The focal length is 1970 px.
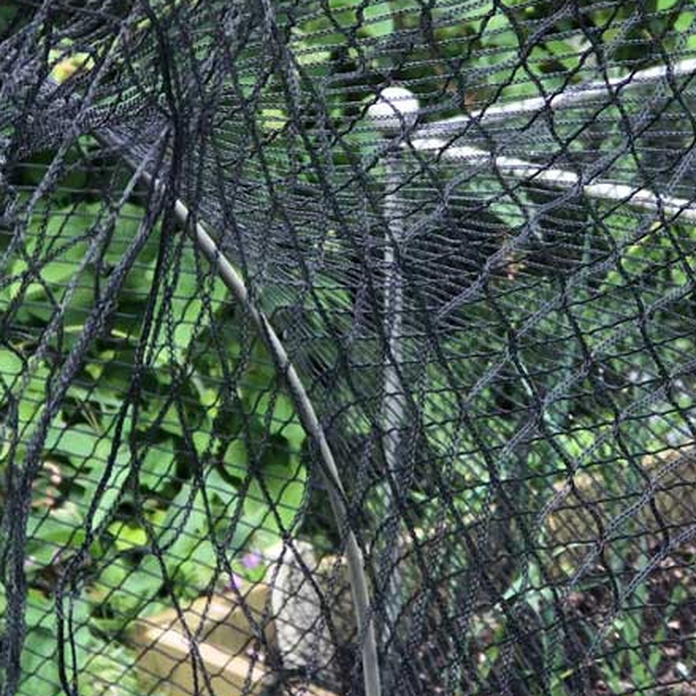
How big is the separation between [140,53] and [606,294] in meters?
0.42

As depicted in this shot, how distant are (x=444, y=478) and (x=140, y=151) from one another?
376mm

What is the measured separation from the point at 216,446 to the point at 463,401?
1.04 metres

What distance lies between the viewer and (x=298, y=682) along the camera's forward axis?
220 cm

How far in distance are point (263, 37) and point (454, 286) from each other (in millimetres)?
542

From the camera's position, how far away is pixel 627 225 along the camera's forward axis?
6.62 feet

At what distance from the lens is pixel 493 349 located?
179cm

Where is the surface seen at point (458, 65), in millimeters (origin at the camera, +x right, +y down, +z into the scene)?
(76, -194, 1346)

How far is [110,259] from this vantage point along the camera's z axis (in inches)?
98.7

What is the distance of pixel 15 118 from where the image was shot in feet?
4.45

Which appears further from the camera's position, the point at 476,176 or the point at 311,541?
the point at 311,541

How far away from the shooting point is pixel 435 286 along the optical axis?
1.75 m

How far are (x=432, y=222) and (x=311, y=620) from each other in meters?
1.19

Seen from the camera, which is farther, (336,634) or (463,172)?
(336,634)

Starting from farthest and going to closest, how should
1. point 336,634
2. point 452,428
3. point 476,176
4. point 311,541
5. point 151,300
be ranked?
point 311,541, point 336,634, point 452,428, point 476,176, point 151,300

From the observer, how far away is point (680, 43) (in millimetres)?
2123

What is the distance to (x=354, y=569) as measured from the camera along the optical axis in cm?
194

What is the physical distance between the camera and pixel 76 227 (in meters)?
2.70

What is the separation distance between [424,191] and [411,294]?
15cm

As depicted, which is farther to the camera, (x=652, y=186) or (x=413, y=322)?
(x=413, y=322)

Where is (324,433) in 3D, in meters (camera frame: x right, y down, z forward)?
(-0.02, 0.08, 1.93)

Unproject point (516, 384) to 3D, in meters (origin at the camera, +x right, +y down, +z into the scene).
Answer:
(0.16, 0.03, 1.93)

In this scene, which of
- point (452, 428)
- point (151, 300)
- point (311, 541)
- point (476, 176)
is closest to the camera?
point (151, 300)
